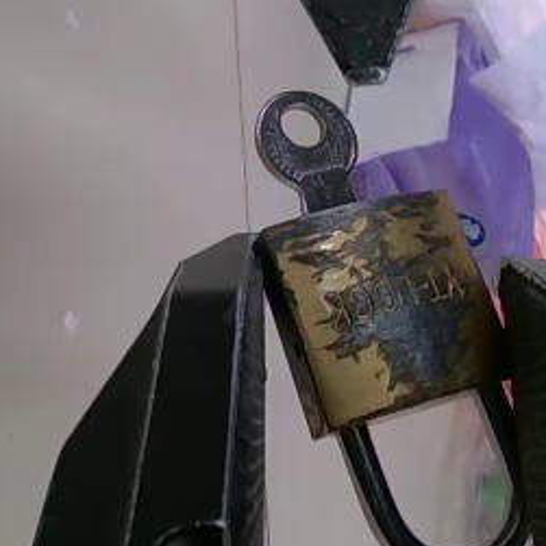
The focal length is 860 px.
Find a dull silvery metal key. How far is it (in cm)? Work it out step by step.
Pixel: (309, 142)
Opposite edges: (257, 152), (357, 152)
Apparent size = 357 - 257 = 100 px
Actual size ≈ 1.3 cm
Depth = focal length × actual size / apparent size = 860 × 1.3 / 100 = 11.2 cm
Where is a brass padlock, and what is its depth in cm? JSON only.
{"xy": [386, 309], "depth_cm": 9.6}
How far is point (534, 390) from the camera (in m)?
0.087
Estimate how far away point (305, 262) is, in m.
0.098
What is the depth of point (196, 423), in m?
0.067
